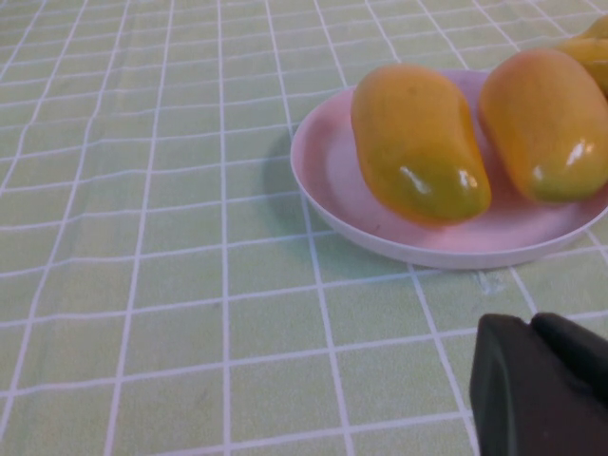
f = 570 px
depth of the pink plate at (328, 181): 13.9 in.
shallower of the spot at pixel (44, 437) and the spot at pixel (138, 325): The spot at pixel (44, 437).
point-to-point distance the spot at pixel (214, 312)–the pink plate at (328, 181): 4.5 in.
